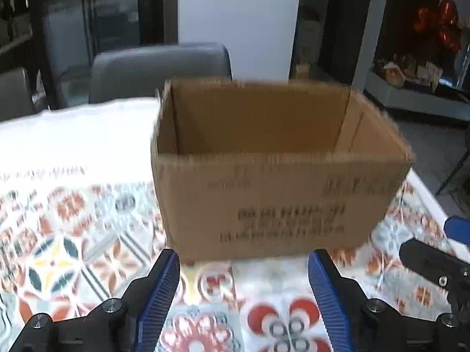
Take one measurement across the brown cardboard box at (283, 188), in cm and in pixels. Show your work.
True span ≈ 19.6 cm
Edges: (279, 83), (286, 254)
Span in pixels = √((286 − 279)² + (254 − 83)²) = 171 px
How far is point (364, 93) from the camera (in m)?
2.32
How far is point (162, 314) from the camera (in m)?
0.09
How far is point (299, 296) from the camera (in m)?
0.26
